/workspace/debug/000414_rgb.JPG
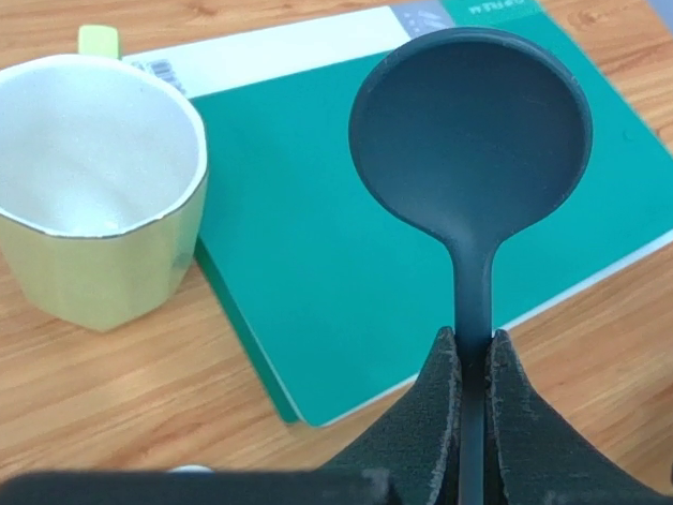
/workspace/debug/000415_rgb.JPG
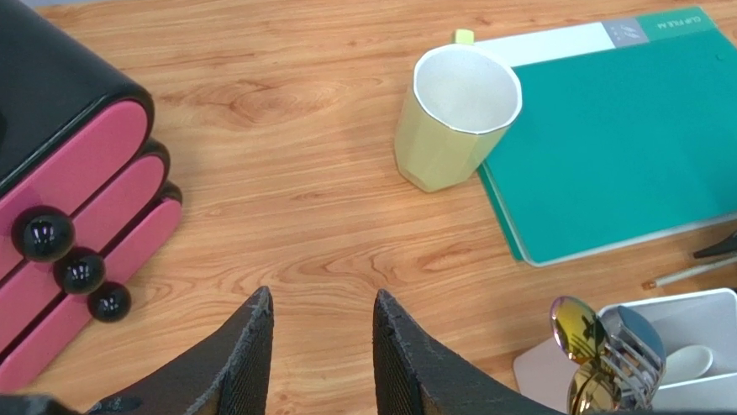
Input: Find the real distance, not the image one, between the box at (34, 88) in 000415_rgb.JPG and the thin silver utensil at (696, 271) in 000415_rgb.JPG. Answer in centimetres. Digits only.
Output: 53.3
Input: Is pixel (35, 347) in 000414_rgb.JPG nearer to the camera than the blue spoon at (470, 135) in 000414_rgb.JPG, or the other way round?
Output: blue spoon at (470, 135) in 000414_rgb.JPG
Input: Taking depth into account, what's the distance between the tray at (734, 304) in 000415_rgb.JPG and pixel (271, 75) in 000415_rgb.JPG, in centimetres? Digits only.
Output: 41.5
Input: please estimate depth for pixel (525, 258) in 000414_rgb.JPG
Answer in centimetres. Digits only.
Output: 40.3
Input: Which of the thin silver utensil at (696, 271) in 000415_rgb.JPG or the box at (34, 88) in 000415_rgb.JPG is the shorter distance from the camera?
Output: box
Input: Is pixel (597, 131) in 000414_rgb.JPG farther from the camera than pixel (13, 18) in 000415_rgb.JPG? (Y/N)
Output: Y.
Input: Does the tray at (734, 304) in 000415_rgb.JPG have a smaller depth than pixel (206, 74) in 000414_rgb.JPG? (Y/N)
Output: Y.
